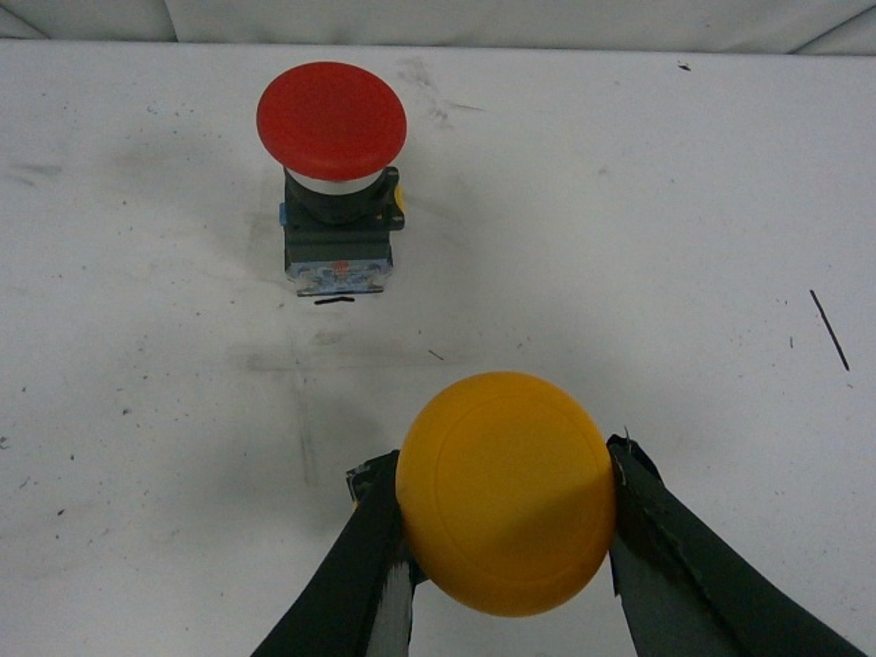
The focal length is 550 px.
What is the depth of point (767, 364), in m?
0.221
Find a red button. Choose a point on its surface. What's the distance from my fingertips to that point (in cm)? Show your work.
Where the fingertips would meet: pixel (481, 457), depth ≈ 10.0 cm
Red button: pixel (330, 119), depth ≈ 14.3 cm
Forward = object depth − fingertip depth = 14.3 − 10.0 = 4.3 cm
Right of the fingertips ≈ -3.6 cm
Down from the fingertips ≈ -7.9 cm
Total distance = √(forward² + right² + down²) = √(4.3² + (-3.6)² + (-7.9)²) = 9.7 cm
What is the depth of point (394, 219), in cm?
17.4
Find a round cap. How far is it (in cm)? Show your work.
Pixel: (507, 479)
Edge pixels: (505, 372), (505, 615)
Size in the image = 615 − 372 = 243 px
True size ≈ 3.8 cm
Depth = focal length × true size ÷ size in the image = 550 × 3.8 ÷ 243 = 8.6 cm
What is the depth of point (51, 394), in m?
0.175
